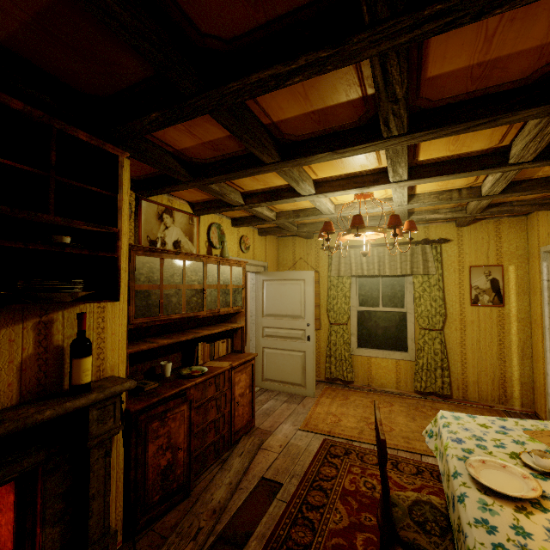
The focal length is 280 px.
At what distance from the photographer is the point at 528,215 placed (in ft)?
13.2

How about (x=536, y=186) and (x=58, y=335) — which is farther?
(x=536, y=186)

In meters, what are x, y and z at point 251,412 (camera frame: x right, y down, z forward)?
(-0.31, 1.80, 3.59)

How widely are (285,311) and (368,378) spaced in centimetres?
195

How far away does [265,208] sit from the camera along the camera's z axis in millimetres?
3652

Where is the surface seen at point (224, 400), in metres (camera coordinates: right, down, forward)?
(-0.56, 1.39, 3.07)

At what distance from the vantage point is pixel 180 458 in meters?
2.38

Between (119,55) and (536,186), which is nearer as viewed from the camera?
(119,55)

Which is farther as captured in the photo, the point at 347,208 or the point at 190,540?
the point at 347,208

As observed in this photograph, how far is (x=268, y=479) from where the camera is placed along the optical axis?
105 inches

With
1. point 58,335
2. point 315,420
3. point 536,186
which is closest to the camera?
point 58,335

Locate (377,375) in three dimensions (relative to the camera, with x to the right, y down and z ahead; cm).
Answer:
(183, 180, 490)

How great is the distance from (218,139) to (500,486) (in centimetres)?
260

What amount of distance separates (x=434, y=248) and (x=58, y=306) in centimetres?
485

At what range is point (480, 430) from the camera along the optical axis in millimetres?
1869

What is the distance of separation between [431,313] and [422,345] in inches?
21.5

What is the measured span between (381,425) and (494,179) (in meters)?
2.42

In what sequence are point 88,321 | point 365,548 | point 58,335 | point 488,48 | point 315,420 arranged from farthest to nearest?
point 315,420, point 365,548, point 88,321, point 58,335, point 488,48

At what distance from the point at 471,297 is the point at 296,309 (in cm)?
276

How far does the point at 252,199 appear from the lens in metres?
3.16

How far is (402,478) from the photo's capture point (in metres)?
2.65

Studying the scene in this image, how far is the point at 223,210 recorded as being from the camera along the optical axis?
11.3ft

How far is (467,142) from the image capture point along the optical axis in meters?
2.04
